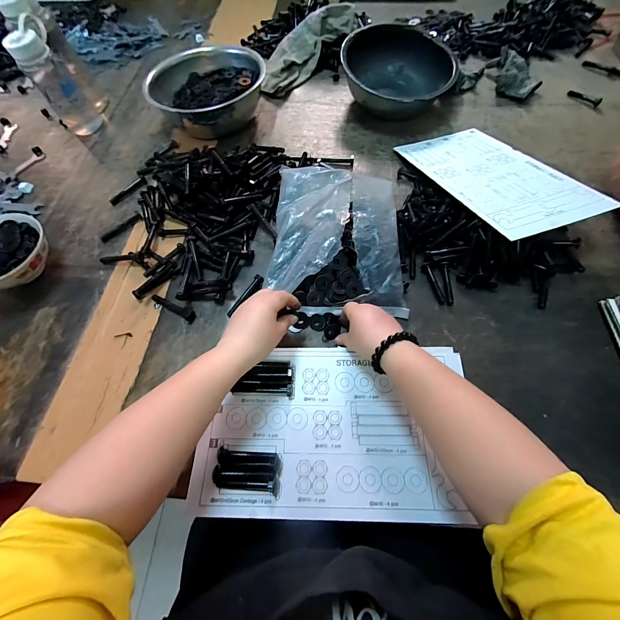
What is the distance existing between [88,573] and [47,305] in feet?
1.45

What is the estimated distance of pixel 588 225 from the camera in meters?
0.51

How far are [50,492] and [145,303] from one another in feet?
1.01

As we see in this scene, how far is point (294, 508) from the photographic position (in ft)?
1.08

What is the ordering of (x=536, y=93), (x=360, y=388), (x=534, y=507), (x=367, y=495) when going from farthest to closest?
(x=536, y=93)
(x=360, y=388)
(x=367, y=495)
(x=534, y=507)

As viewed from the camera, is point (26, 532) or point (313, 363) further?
point (313, 363)

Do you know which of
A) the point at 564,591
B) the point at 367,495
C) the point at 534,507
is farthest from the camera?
the point at 367,495

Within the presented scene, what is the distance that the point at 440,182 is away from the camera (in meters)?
0.52

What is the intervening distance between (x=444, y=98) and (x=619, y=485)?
78.7 cm

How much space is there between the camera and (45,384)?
421 mm

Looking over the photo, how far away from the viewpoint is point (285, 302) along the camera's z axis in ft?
1.20

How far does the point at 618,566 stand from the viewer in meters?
0.17

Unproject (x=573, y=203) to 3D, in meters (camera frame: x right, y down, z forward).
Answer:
(0.399, -0.161, 0.451)

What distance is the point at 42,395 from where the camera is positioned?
0.41 metres

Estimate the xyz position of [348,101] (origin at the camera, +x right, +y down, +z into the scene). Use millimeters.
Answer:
(92, -494, 707)

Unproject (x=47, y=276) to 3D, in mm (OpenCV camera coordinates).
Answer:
(-454, -59, 517)

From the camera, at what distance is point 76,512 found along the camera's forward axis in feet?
0.68

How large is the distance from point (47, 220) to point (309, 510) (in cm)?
67.6

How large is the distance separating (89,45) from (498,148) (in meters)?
1.11

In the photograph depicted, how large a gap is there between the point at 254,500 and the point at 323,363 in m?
0.18

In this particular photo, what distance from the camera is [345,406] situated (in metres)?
0.38

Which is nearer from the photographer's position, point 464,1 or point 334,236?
point 334,236

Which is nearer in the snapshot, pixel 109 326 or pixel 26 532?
pixel 26 532
